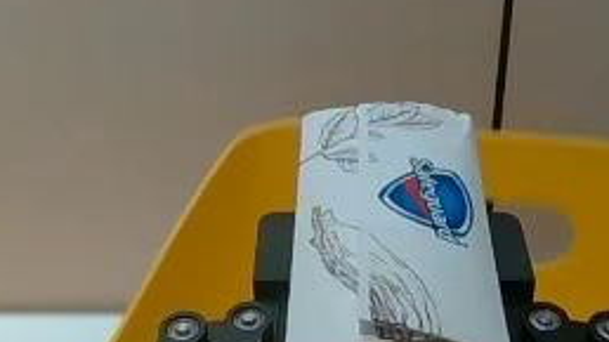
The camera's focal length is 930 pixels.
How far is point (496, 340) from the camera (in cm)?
14.3
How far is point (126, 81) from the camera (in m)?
0.410
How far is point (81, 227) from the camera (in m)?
0.439
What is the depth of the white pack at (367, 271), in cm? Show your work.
Physical size ≈ 3.4 cm
Edge pixels: (290, 275), (497, 266)
Apparent size = √((497 - 290)² + (275 - 266)²) = 207 px
Depth = focal length · physical size / apparent size = 930 · 3.4 / 207 = 15.3 cm
